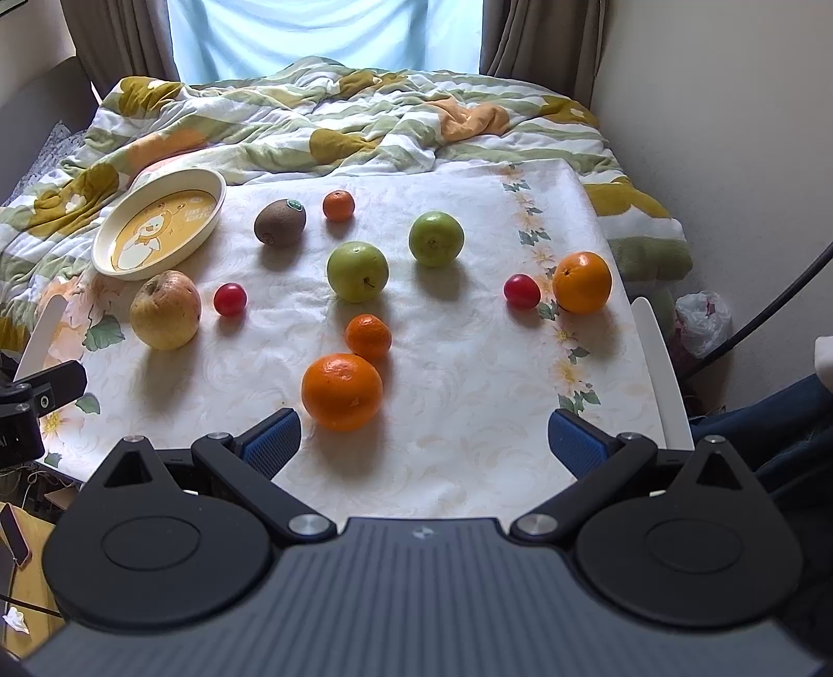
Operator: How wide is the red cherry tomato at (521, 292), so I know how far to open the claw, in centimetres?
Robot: I'd estimate 3 centimeters.
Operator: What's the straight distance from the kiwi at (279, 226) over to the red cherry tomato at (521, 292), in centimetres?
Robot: Approximately 24 centimeters.
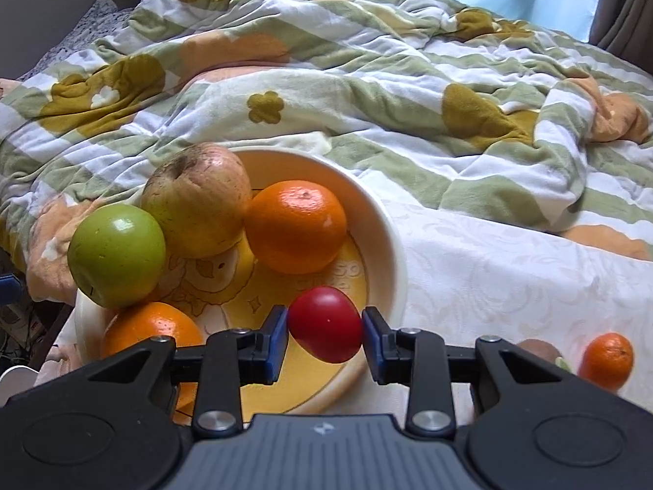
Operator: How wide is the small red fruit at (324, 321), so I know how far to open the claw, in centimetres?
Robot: I'd estimate 3 centimeters.
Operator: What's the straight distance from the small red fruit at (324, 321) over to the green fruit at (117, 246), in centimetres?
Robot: Approximately 10 centimeters.
